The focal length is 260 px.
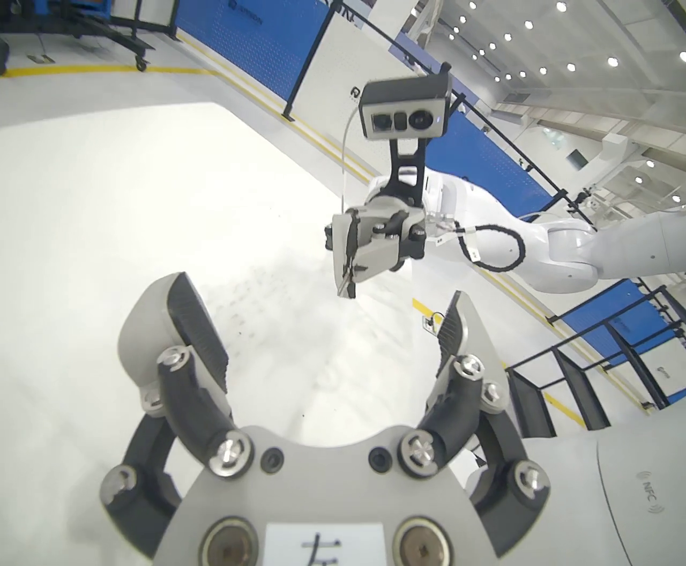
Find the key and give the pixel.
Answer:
(344, 274)

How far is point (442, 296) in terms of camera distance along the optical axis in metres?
2.662

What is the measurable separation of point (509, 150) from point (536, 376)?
2.533 m

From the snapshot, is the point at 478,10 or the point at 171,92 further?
the point at 478,10

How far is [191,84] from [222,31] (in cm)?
89.9

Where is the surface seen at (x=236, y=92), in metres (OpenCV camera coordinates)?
(-1.009, -1.988, 2.557)

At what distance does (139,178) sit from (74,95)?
1.806m

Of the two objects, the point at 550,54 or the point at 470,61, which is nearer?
the point at 550,54

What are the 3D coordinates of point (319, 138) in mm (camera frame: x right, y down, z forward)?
(-175, -1713, 2953)

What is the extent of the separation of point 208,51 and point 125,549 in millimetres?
3828

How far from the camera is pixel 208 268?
0.287 metres

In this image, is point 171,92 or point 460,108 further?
point 460,108

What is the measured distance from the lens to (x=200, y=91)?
2.123 meters

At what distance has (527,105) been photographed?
18.345 ft

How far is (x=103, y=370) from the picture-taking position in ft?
0.604

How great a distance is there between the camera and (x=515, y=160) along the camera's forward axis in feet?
9.516

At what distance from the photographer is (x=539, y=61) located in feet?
16.472

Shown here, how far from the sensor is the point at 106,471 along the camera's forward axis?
0.505ft
